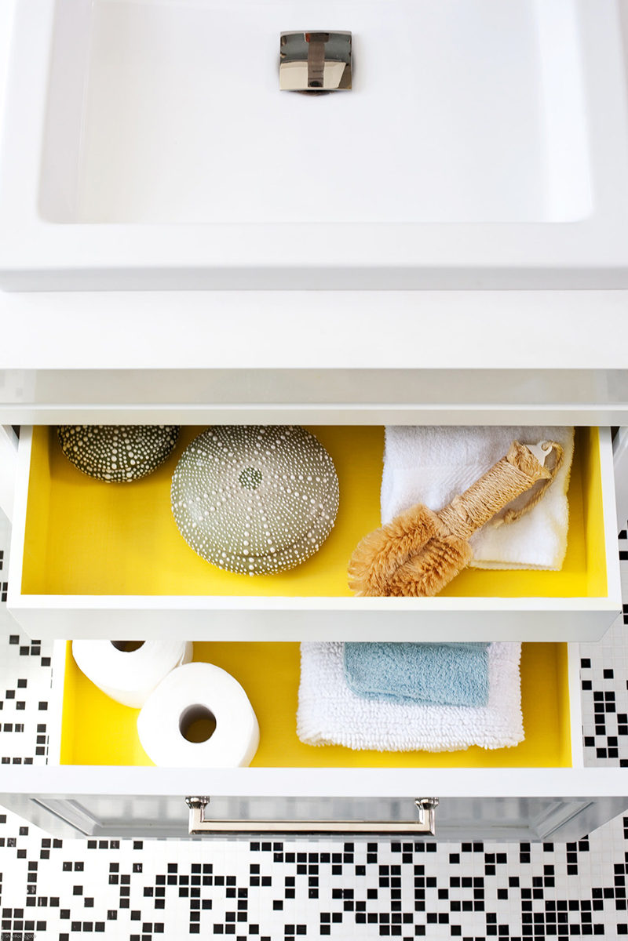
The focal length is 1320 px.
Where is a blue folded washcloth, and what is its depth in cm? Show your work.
Position in the image: (420, 673)
Endpoints: (345, 667), (487, 677)
Size in the image = sqrt((487 - 345)^2 + (677 - 667)^2) = 142 px
Actual size: about 13.2 cm
Distance from the camera = focal length * actual size / size in the image = 1320 * 13.2 / 142 = 122.7 cm
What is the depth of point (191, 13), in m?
1.04
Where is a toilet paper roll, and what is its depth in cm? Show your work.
Position in the image: (198, 721)
Endpoints: (140, 714), (259, 728)
Size in the image = sqrt((259 - 140)^2 + (728 - 714)^2) = 120 px
Actual size: about 11.1 cm
Distance from the camera = focal length * actual size / size in the image = 1320 * 11.1 / 120 = 122.1 cm
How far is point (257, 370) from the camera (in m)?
0.95
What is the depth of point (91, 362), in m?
0.95
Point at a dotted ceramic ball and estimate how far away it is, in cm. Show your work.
Position in the image: (255, 497)
Endpoints: (173, 499), (336, 495)
Size in the image = sqrt((336 - 173)^2 + (499 - 495)^2) = 163 px
Actual size: about 14.0 cm
Distance from the camera = focal length * actual size / size in the image = 1320 * 14.0 / 163 = 113.4 cm
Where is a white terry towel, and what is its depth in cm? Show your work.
Position in the image: (404, 720)
Endpoints: (298, 705), (520, 714)
Size in the image = sqrt((520 - 298)^2 + (714 - 705)^2) = 222 px
Actual size: about 20.5 cm
Distance from the camera = focal length * actual size / size in the image = 1320 * 20.5 / 222 = 121.9 cm
